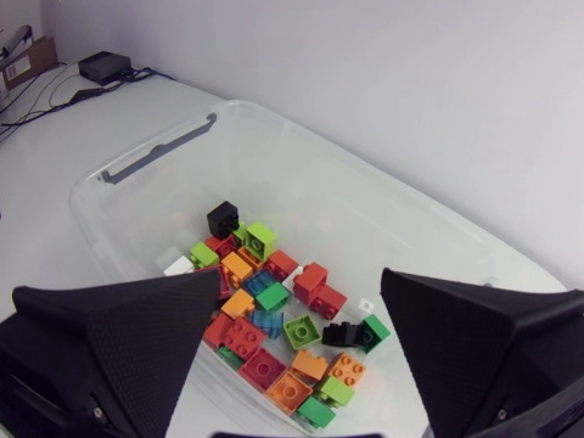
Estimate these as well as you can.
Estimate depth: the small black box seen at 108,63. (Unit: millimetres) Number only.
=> 606
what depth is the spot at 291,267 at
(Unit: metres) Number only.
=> 0.309
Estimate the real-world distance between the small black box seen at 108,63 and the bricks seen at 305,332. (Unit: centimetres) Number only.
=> 88.3
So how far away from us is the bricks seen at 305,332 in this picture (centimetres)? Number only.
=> 27.2
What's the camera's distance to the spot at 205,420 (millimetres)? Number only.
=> 214
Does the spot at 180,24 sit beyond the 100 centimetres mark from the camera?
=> no
